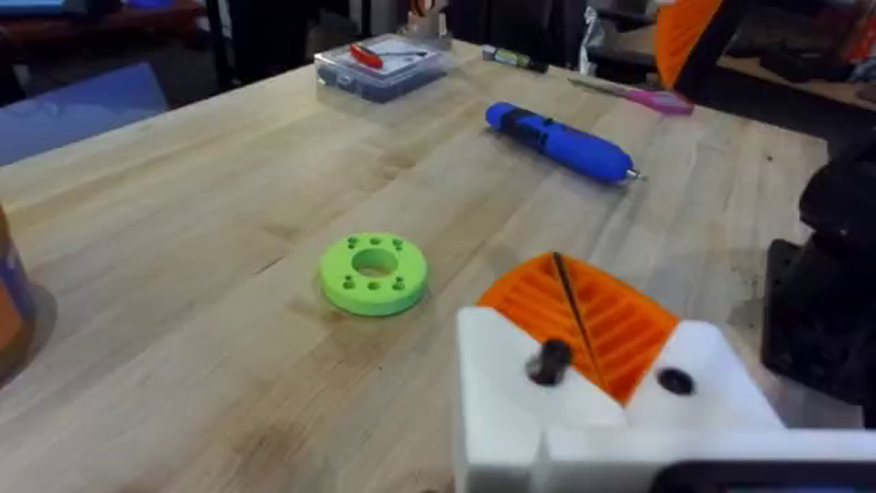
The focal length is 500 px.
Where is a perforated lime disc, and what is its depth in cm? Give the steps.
Pixel: (372, 264)
Endpoints: (319, 273), (426, 273)
Apparent size = 426 - 319 = 107 px
Physical size ≈ 8.6 cm
Distance from the camera = focal length · physical size / apparent size = 500 · 8.6 / 107 = 40.2 cm
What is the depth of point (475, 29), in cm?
149.1
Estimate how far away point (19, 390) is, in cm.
31.2
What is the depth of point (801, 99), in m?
1.483
